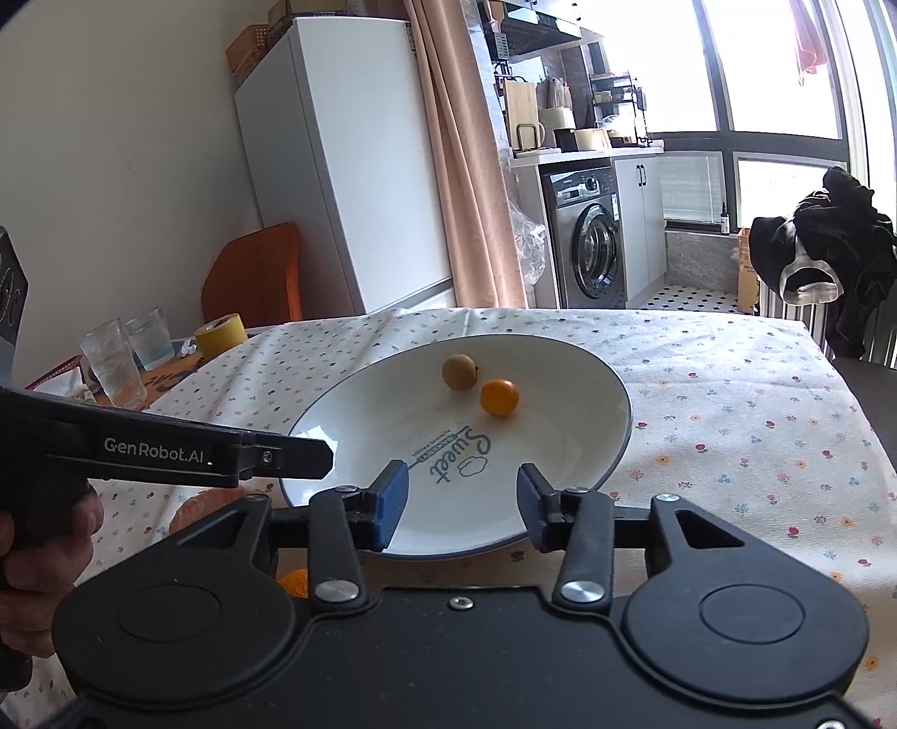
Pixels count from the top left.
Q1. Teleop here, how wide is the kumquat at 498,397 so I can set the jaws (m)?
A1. 0.026 m

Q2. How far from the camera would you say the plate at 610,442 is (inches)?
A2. 7.7 in

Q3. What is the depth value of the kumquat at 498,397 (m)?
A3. 0.275 m

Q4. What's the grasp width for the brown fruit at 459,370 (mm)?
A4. 28 mm

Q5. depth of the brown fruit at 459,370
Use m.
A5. 0.304 m

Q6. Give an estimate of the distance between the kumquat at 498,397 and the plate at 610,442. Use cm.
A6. 9.5 cm

